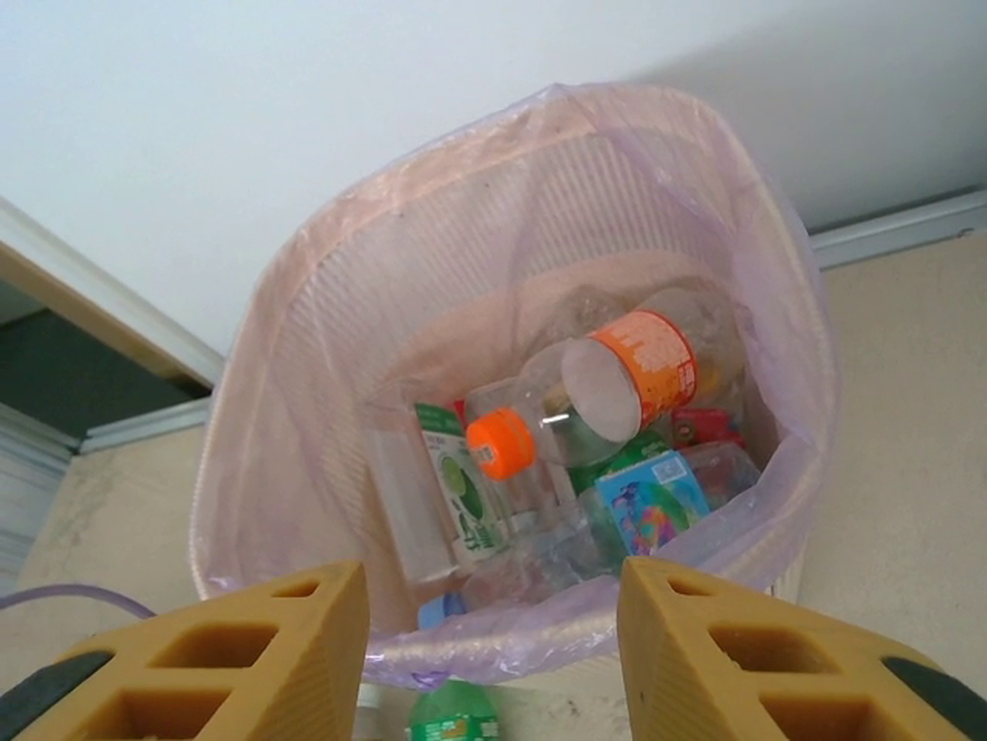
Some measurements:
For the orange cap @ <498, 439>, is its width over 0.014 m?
yes
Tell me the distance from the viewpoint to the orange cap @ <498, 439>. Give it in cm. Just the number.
27.2
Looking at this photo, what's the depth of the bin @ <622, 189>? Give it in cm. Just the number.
31.9
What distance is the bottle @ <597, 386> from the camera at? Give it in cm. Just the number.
29.8
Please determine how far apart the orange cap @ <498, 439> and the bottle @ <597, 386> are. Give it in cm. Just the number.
6.0
